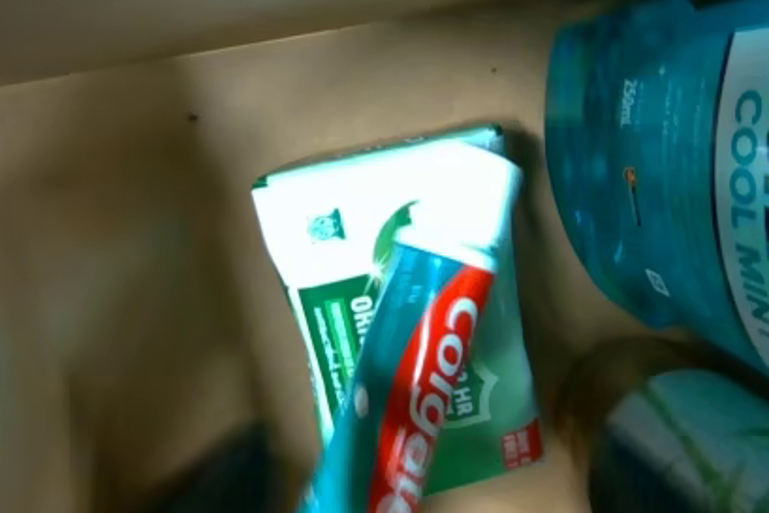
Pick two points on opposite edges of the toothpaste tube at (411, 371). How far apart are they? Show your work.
True size ≈ 1.9 cm
Edges: (362, 353), (453, 387)
Size in pixels = √((453 − 362)² + (387 − 353)²) = 97 px
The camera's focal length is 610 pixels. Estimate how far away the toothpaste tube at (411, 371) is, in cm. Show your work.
Distance = focal length × true size ÷ size in pixels = 610 × 1.9 ÷ 97 = 11.9 cm
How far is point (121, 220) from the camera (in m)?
0.150
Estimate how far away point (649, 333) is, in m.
0.180
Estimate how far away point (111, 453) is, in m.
0.162
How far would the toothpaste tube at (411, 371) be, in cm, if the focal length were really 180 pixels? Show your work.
Distance = focal length × true size ÷ size in pixels = 180 × 1.9 ÷ 97 = 3.5 cm
